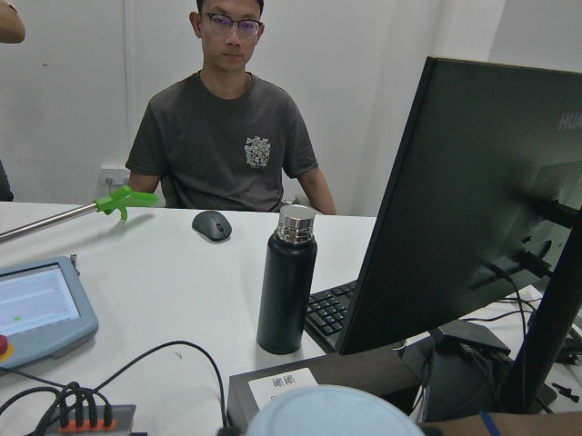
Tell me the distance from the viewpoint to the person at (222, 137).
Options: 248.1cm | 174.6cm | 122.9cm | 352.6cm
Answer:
122.9cm
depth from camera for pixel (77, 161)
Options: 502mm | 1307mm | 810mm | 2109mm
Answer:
2109mm
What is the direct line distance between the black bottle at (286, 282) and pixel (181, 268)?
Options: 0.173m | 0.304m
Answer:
0.304m
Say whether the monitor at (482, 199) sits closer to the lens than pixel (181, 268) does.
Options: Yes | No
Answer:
Yes
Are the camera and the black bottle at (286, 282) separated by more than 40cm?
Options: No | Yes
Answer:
Yes
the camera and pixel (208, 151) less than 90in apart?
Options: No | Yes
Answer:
Yes
